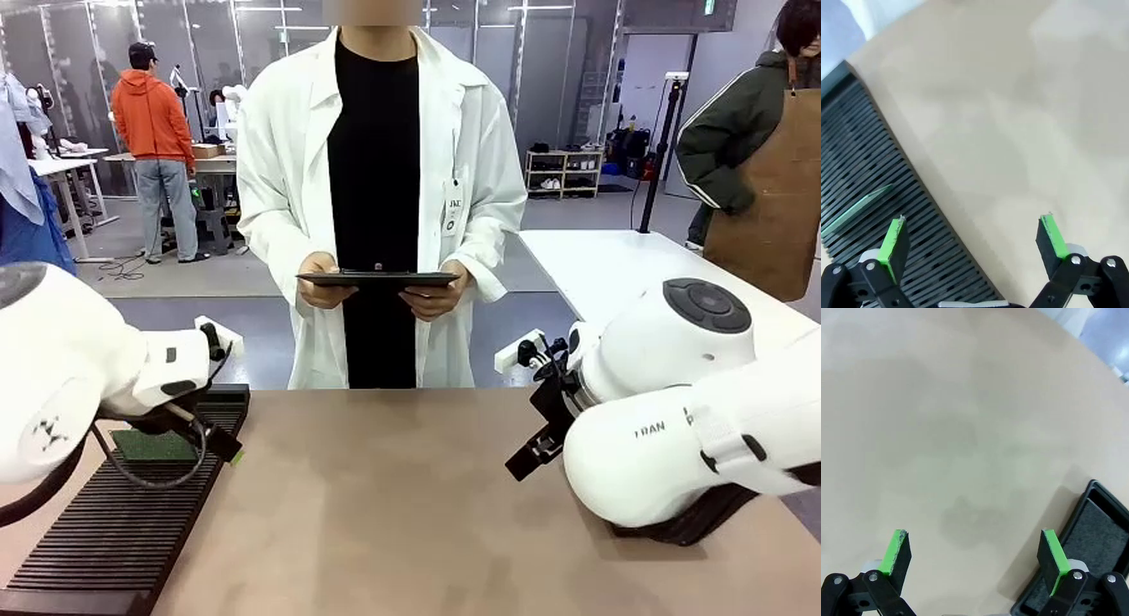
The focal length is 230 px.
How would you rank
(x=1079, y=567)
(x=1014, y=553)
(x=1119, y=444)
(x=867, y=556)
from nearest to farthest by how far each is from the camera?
(x=1079, y=567)
(x=867, y=556)
(x=1014, y=553)
(x=1119, y=444)

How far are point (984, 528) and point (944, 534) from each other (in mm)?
46

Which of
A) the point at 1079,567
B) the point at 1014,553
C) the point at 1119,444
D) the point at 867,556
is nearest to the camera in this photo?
the point at 1079,567

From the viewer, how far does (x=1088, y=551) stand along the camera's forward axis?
0.855 ft

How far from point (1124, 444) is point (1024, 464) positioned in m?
0.18

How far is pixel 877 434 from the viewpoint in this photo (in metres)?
0.25

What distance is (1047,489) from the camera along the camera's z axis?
27.6 centimetres

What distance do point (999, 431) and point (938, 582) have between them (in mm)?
194

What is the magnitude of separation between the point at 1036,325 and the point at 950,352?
156mm

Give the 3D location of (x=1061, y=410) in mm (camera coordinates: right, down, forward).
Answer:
(120, -71, 299)

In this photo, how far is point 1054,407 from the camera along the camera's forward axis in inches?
11.71

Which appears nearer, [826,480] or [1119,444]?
[826,480]

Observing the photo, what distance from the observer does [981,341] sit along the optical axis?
29.7cm

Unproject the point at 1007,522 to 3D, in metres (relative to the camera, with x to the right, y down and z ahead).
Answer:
(0.038, 0.071, 0.262)

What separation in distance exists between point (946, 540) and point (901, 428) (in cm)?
13.9

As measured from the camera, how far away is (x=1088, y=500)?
270 mm

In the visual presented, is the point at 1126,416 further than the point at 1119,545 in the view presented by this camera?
Yes

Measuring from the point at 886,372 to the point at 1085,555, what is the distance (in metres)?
0.35

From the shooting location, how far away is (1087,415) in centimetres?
30.5

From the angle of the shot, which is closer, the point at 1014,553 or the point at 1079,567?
the point at 1079,567

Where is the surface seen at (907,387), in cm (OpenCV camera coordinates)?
(-8.3, -9.2, 26.9)

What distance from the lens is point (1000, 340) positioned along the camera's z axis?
302mm

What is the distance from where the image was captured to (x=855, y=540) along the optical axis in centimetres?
23.2
